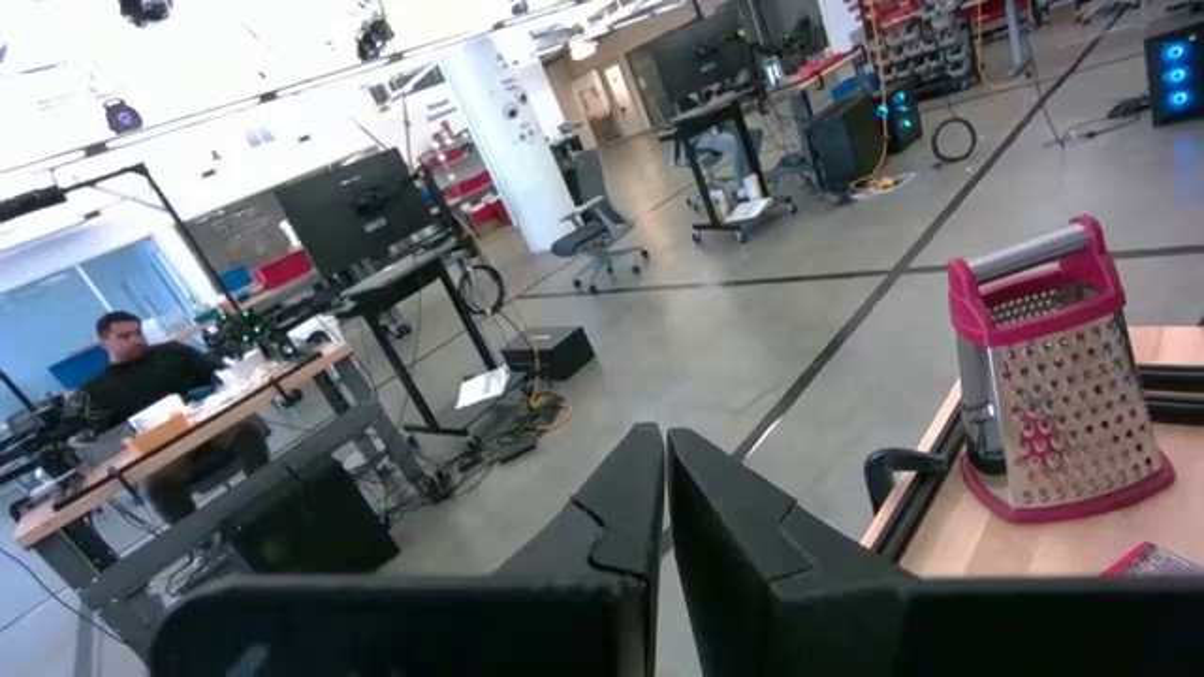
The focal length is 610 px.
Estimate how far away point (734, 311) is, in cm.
338.7
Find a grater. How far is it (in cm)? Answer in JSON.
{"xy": [1063, 459], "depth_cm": 51.7}
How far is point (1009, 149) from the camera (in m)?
3.80
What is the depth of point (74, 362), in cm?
410.1
